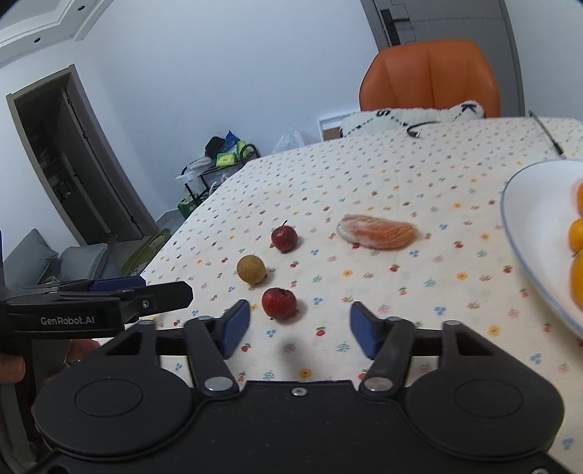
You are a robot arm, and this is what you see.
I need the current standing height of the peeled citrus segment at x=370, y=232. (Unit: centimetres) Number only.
2.2
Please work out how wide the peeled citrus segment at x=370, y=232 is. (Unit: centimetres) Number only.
2.6
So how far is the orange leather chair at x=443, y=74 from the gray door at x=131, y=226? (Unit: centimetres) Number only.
292.6
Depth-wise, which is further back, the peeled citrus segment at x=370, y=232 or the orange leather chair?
orange leather chair
